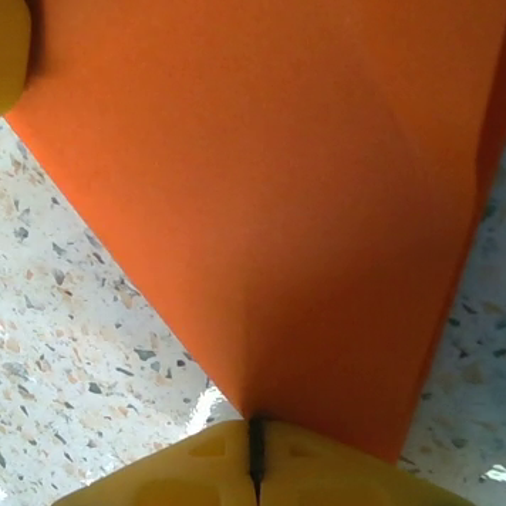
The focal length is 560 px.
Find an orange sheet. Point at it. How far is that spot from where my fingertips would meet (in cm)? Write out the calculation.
Where the fingertips would meet: at (260, 451), depth ≈ 9.3 cm
Orange sheet: at (270, 97), depth ≈ 6.5 cm
Forward = object depth - fingertip depth = 6.5 - 9.3 = -2.8 cm
Right of the fingertips ≈ 0.1 cm
Down from the fingertips ≈ -5.2 cm
Distance = √(forward² + right² + down²) = √((-2.8)² + 0.1² + (-5.2)²) = 5.9 cm
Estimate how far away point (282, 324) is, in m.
0.078
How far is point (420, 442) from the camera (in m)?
0.081
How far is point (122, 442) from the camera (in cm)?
11.1
